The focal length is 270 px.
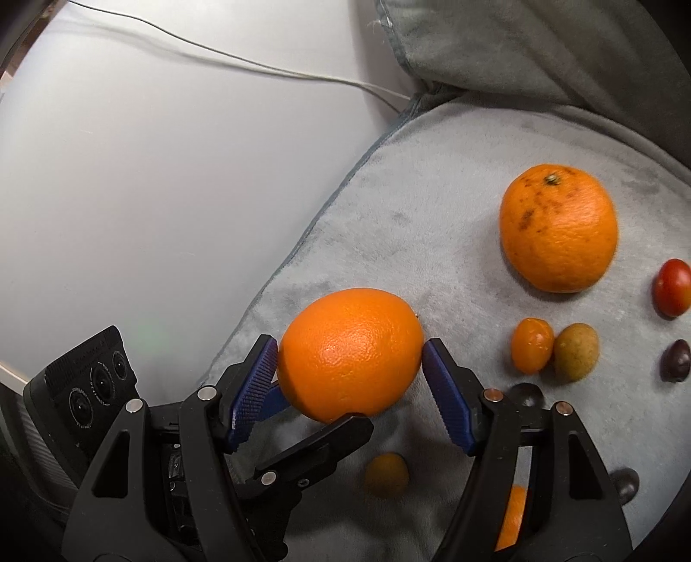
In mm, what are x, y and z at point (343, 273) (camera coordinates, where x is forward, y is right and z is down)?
(212, -4, 0)

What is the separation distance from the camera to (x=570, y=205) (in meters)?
0.09

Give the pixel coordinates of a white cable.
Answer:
[317, 75]

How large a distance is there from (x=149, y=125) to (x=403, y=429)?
0.931 feet

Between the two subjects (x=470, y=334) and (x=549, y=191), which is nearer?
(x=549, y=191)

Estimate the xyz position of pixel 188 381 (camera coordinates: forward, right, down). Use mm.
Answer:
(267, -198, 134)

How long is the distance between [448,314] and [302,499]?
0.537 feet

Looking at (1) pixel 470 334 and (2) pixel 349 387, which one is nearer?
(2) pixel 349 387

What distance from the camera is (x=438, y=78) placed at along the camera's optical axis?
192 mm

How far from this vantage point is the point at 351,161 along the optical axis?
10.64 inches

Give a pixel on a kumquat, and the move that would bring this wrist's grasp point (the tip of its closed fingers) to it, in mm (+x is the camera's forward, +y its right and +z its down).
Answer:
(532, 345), offset (-28, 87, -2)

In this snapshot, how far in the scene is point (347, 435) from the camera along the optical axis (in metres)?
0.09

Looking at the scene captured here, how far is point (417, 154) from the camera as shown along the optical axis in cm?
22.5

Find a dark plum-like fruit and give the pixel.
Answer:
(676,360)

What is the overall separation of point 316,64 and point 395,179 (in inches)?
5.46

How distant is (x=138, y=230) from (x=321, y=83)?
21.5 centimetres

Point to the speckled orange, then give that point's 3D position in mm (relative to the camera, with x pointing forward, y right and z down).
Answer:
(559, 227), at (88, 93, -20)

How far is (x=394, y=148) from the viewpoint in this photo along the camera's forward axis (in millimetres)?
248

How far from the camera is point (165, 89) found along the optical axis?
0.448 ft

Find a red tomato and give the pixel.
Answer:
[672, 288]

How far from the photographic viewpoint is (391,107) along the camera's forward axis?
25.9 centimetres

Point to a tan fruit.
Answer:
(577, 351)

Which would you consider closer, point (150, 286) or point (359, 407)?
point (359, 407)
